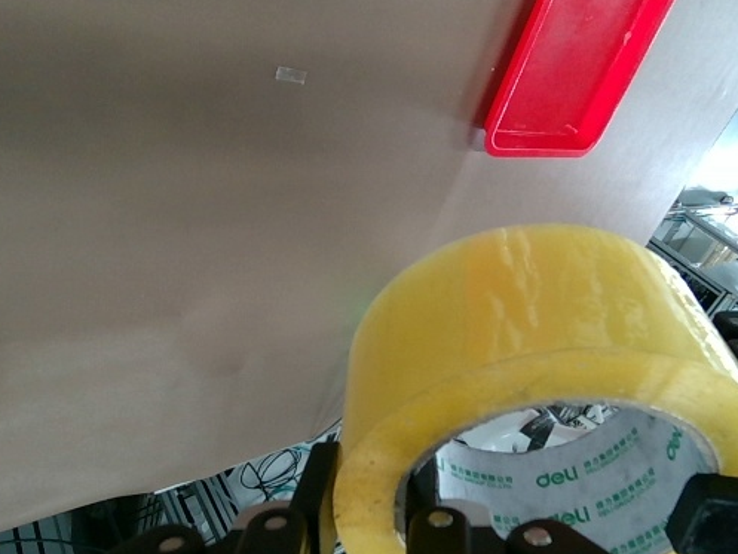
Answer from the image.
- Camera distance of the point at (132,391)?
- 709 millimeters
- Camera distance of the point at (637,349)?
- 108 millimeters
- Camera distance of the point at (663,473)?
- 158 millimeters
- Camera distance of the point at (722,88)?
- 1099 millimeters
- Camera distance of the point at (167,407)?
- 762 millimeters
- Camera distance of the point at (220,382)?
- 790 millimeters
